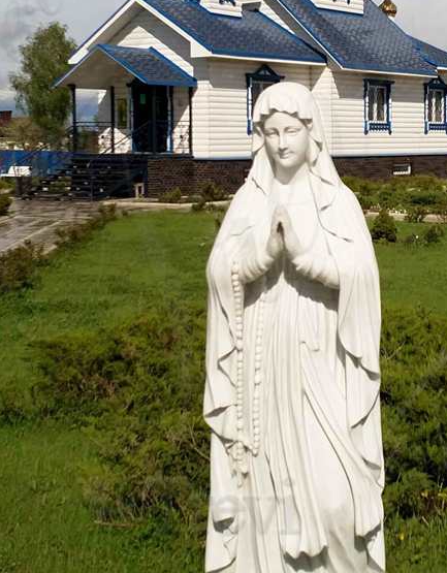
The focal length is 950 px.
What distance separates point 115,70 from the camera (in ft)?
85.7

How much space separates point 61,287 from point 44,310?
145 centimetres

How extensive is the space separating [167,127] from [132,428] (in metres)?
20.4

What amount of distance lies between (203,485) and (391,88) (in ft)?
83.4

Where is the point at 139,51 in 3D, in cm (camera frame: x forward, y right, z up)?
(2525, -227, 635)

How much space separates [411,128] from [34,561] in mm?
27019

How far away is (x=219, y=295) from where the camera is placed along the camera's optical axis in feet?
11.2

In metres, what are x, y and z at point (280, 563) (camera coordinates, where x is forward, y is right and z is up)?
(3.45, 0.20, -0.97)

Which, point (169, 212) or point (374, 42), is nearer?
point (169, 212)

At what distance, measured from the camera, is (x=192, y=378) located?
21.7 ft

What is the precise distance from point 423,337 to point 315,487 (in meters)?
3.35

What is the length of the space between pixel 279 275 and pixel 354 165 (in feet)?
83.1

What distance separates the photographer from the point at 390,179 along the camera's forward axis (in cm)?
2893

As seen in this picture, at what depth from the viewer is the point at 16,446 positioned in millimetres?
6609

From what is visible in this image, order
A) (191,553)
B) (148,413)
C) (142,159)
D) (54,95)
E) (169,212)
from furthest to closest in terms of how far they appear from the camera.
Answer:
(54,95) → (142,159) → (169,212) → (148,413) → (191,553)

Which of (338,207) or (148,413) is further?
(148,413)

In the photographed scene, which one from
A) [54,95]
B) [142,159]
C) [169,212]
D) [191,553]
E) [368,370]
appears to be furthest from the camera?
[54,95]

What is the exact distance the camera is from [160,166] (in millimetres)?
24891

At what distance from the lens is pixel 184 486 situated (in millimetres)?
5465

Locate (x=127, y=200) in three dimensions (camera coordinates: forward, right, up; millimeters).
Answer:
(24281, -2459, 2199)

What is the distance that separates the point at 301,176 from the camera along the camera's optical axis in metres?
3.40

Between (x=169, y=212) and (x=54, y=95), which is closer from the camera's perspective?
(x=169, y=212)

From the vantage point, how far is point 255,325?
135 inches
